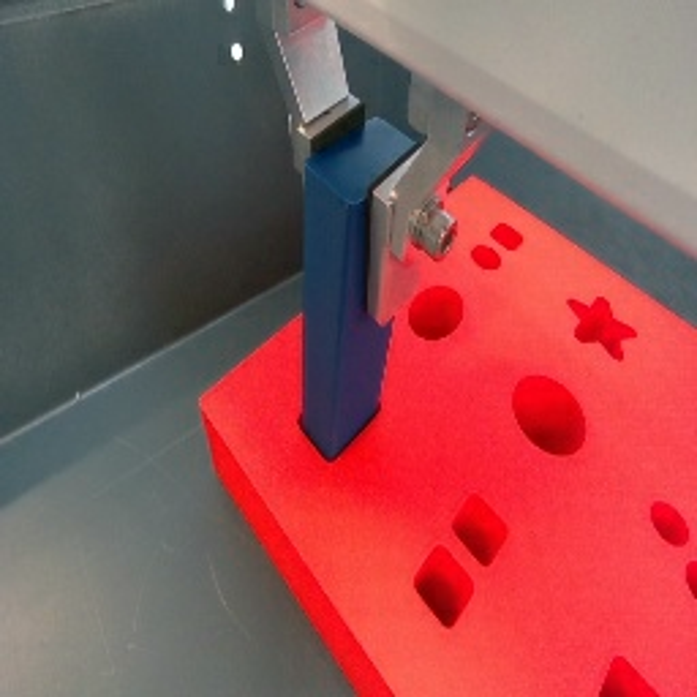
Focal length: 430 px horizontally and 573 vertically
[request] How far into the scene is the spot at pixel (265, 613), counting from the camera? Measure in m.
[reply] ~0.199 m
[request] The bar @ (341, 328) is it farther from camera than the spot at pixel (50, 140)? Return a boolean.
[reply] False
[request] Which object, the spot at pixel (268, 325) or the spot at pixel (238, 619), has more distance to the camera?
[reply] The spot at pixel (268, 325)
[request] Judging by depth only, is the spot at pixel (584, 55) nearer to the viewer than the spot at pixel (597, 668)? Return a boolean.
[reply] True
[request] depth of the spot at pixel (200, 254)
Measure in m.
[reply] ~0.270 m
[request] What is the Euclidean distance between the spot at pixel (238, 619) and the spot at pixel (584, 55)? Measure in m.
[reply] ~0.204 m
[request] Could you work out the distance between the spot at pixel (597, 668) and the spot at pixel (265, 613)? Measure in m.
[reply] ~0.136 m
